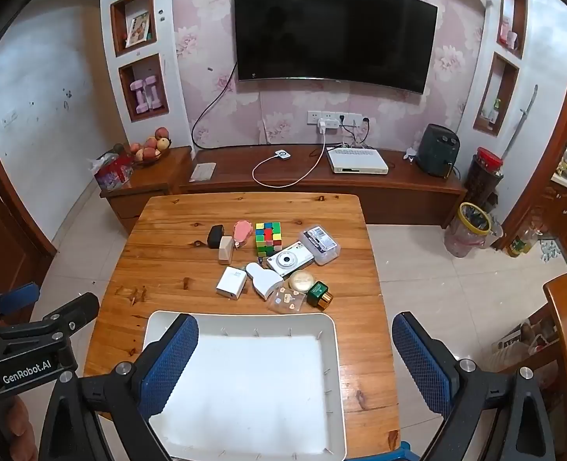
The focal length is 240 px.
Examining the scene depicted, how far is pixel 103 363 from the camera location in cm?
34.0

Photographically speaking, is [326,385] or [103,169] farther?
[103,169]

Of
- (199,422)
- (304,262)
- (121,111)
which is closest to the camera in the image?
(199,422)

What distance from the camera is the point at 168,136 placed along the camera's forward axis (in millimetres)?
1247

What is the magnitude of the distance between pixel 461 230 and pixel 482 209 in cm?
38.4

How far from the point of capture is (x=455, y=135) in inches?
43.73

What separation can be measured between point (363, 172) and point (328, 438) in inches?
47.08

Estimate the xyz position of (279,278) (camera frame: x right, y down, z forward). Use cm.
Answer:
(-0.7, 9.2, 46.1)

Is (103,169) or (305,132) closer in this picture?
(103,169)

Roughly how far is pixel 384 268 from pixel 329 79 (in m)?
1.073

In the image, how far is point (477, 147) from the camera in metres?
1.208

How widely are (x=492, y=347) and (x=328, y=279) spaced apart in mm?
1233

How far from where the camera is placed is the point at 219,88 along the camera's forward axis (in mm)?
1160

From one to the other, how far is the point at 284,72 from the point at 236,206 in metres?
0.873

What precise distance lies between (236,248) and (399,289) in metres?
0.979

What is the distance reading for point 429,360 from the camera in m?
0.068

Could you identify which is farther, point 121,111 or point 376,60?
point 121,111

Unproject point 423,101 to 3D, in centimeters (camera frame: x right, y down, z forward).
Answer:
(84.8, -81.7, 115.7)

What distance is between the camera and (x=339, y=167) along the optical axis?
1.196 metres

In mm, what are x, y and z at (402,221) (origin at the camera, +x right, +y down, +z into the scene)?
(767, -68, 1424)

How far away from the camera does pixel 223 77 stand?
111.2cm

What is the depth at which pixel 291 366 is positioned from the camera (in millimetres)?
363

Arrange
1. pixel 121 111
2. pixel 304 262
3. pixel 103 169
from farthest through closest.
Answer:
pixel 121 111, pixel 103 169, pixel 304 262
